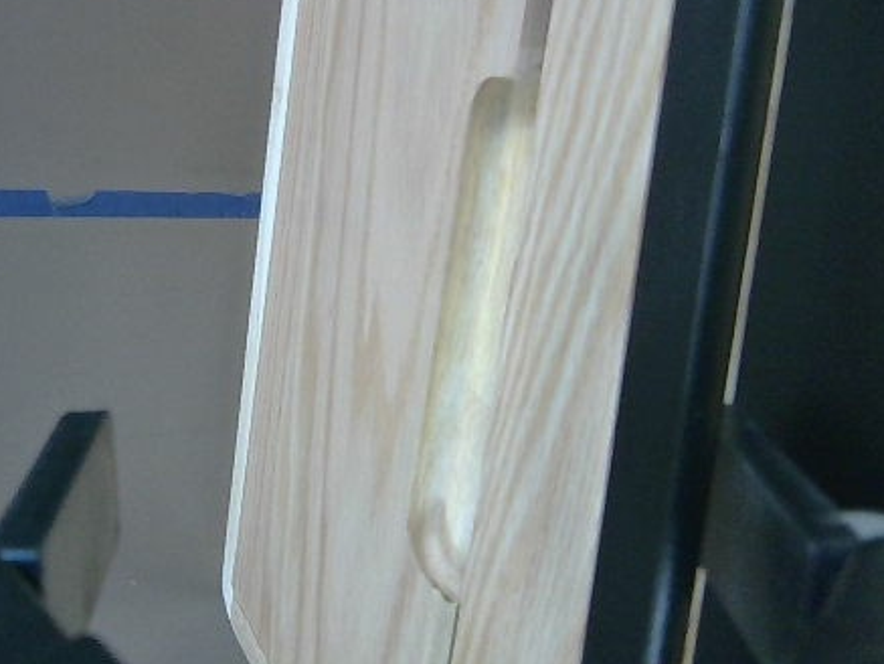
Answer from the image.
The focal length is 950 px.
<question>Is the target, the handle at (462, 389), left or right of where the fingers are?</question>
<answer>Right</answer>
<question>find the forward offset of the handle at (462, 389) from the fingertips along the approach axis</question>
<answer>About 0.069 m</answer>
